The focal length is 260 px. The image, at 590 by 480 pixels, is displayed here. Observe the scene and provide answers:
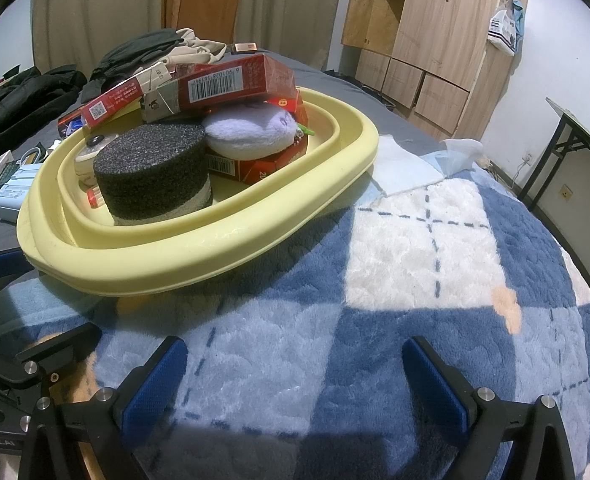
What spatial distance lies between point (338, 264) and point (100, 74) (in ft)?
1.795

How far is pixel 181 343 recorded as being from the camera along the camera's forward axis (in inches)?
3.91

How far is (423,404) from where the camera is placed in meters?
0.086

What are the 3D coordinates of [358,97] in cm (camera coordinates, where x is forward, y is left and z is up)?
(36.6, -9.9, 22.3)

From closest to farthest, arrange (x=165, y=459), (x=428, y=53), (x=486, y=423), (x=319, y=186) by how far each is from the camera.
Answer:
(x=486, y=423), (x=165, y=459), (x=319, y=186), (x=428, y=53)

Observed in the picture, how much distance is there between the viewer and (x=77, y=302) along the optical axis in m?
0.109

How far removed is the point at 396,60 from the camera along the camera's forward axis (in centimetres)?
156.3

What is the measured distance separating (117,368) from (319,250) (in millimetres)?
124

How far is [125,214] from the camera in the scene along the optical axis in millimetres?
130

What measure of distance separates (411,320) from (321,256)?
2.34 inches

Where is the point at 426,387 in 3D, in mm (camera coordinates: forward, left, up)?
(83, -52, -56)

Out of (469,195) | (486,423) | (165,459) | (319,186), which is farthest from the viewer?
(469,195)

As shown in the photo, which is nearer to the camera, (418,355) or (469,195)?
(418,355)

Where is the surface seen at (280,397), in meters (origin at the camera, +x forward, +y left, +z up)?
(0.096, 0.006, -0.065)

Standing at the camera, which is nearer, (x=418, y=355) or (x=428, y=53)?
(x=418, y=355)

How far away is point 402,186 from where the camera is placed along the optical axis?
0.190 metres

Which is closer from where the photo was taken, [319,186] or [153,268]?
[153,268]

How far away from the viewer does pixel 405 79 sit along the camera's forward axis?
1562 millimetres

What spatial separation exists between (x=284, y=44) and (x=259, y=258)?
2114 millimetres

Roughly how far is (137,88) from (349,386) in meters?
0.296

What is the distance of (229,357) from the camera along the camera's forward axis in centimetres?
10.7

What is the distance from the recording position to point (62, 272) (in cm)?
8.6

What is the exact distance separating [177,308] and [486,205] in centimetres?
24.8
